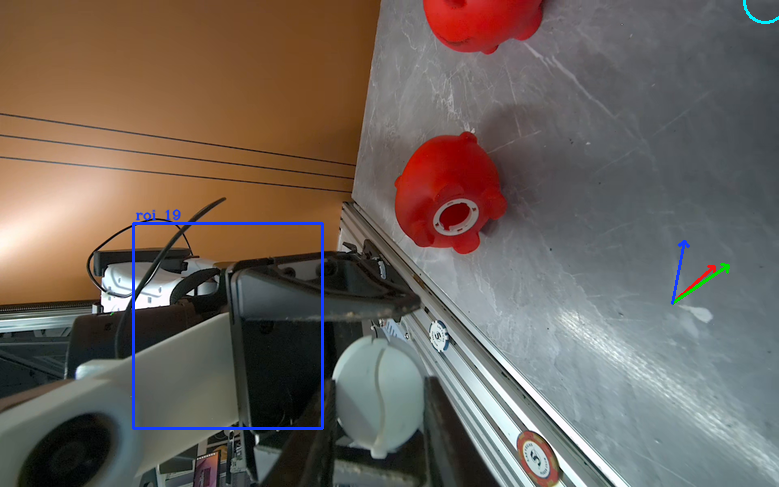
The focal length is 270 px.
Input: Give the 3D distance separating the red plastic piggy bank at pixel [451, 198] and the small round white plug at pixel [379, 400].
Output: 19.0 cm
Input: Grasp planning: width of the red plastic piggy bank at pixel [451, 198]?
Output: 9.9 cm
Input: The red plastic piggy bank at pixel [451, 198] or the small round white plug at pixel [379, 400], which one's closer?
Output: the small round white plug
